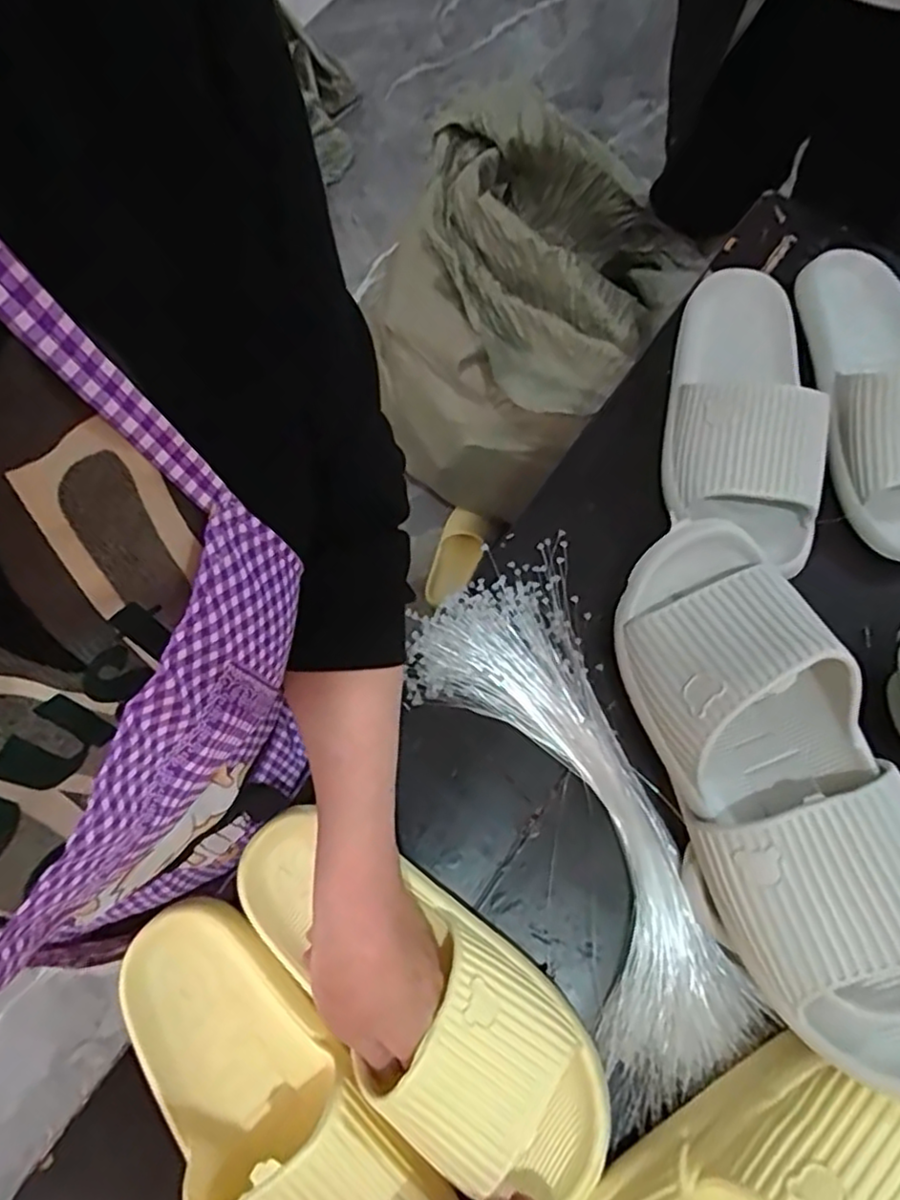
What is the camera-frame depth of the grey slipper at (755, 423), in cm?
49.3
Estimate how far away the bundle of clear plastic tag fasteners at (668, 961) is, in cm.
43.2
